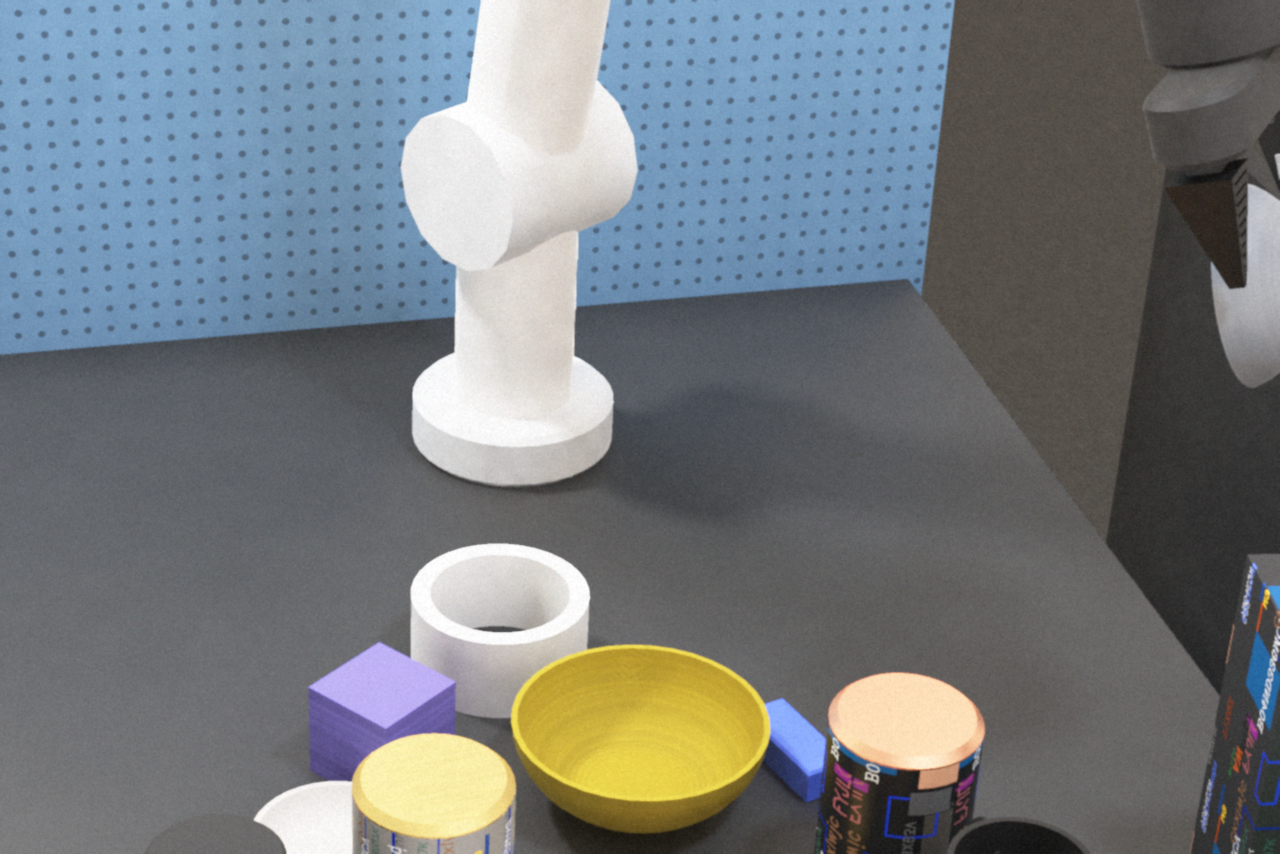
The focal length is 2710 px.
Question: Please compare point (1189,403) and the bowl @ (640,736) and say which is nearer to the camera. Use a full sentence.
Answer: Between the bowl @ (640,736) and point (1189,403), the nearer to the camera turns out to be the bowl @ (640,736).

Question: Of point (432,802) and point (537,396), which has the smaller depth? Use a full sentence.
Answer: Looking at point (432,802) and point (537,396), what sits nearer the lens is point (432,802).

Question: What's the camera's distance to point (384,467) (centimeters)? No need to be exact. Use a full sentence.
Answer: The z-distance from the camera to point (384,467) is 166 centimeters.

